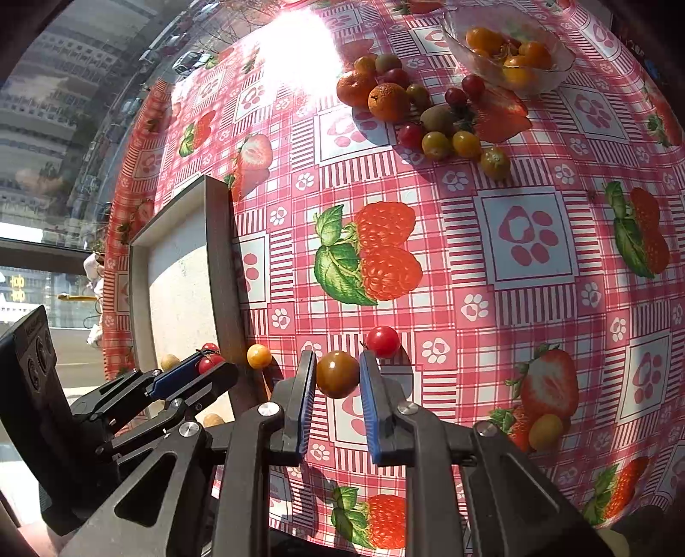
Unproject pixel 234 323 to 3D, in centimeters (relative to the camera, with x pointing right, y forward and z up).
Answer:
(-9.3, 22.8, -2.8)

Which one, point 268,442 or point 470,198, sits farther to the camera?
point 470,198

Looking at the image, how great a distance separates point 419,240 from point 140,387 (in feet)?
0.747

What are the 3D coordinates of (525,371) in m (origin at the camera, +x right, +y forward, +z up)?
(0.129, 0.139, -0.053)

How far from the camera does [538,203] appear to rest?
0.457ft

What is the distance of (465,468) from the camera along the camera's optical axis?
2.37 inches

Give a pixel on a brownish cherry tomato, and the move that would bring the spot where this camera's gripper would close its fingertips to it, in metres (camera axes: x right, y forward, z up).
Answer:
(337, 374), offset (-0.001, -0.017, 0.001)

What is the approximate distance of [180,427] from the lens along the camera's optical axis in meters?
0.065

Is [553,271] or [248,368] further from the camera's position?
[248,368]

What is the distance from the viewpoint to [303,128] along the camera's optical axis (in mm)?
226

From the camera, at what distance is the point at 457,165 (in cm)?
16.5

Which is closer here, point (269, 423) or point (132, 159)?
point (269, 423)

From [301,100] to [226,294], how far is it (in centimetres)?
22.1

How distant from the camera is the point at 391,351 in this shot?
6.52 inches

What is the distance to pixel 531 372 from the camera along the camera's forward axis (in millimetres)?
137

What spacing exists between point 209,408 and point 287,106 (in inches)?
13.87

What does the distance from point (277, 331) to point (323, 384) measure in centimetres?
11.7

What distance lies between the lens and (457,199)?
0.165 metres
